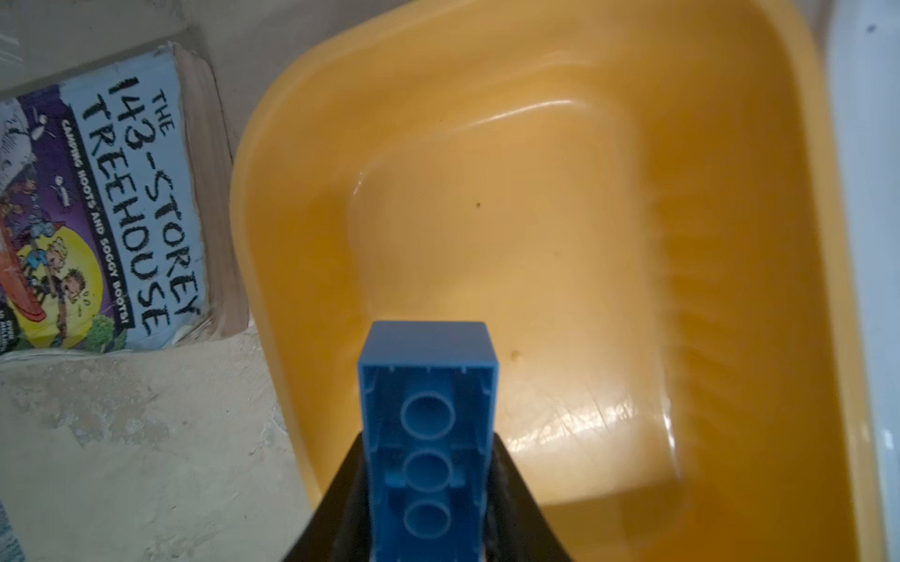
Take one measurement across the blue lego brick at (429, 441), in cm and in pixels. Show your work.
Physical size ~ 3.0 cm
Edge pixels: (363, 441), (492, 441)
Size in the image = 492 - 363 = 129 px
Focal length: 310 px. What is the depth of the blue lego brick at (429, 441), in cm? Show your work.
Distance = focal length * physical size / size in the image = 310 * 3.0 / 129 = 7.2 cm
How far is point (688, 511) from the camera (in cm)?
14.9
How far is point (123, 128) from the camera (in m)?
0.150
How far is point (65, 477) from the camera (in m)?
0.213
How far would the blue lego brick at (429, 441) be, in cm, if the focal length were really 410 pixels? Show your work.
Distance = focal length * physical size / size in the image = 410 * 3.0 / 129 = 9.5 cm
